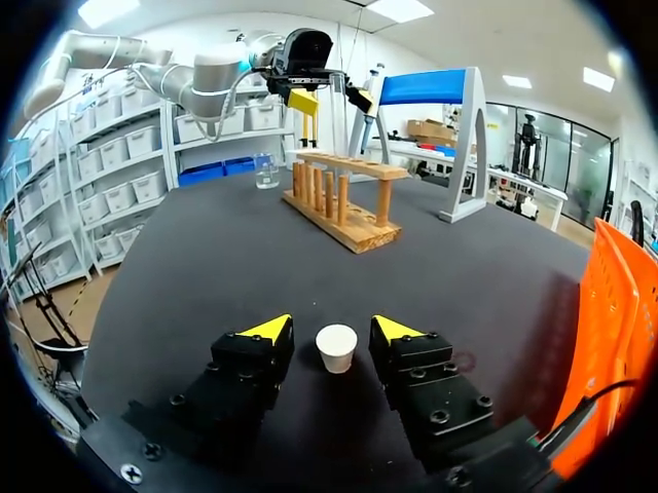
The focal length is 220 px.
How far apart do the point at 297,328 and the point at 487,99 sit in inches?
261.46

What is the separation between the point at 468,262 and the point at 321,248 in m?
0.17

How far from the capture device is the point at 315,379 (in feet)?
0.34

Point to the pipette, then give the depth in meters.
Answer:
(373, 84), 0.378 meters

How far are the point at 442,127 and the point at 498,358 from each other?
4.02 m

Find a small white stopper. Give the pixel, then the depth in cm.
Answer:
(336, 348), 9.8 cm

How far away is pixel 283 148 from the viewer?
2233 mm

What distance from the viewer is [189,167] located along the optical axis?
6.061 ft

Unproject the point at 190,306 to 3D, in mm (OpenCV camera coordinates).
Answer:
(-123, 57, 151)

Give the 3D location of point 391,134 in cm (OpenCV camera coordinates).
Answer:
(90.4, -167.0, 303.0)

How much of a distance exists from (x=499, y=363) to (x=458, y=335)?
0.04 m

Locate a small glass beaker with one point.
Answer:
(265, 169)

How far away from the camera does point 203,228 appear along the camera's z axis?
29.5cm

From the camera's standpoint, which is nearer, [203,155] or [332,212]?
[332,212]

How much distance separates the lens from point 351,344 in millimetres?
99

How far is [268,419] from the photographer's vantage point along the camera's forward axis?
80mm

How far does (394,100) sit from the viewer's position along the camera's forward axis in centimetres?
37.8

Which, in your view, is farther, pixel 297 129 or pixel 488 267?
pixel 297 129

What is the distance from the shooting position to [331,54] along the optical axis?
202.8 centimetres

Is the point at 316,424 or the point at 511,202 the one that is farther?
the point at 511,202
